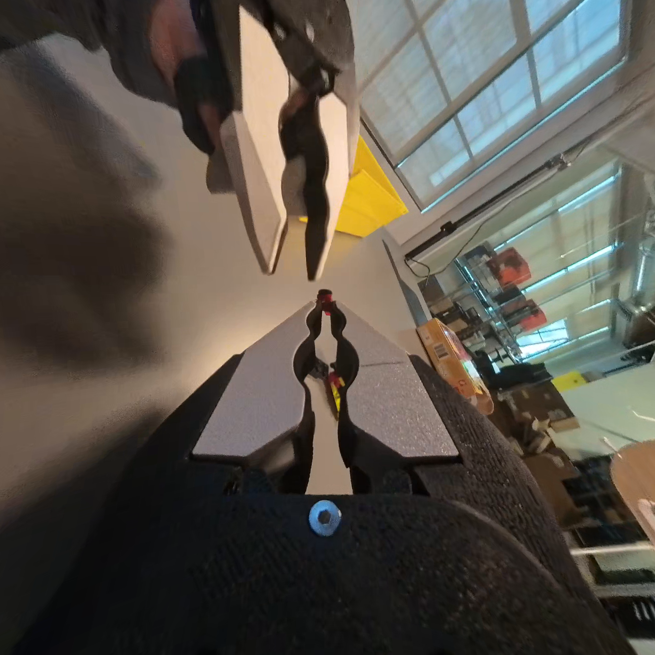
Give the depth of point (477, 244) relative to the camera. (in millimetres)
3403 millimetres

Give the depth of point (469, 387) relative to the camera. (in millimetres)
476 millimetres

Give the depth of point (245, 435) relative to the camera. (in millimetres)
69 millimetres

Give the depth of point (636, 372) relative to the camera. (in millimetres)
4836 millimetres

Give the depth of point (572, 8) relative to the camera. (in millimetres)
2211 millimetres

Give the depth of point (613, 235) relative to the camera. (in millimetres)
4226 millimetres

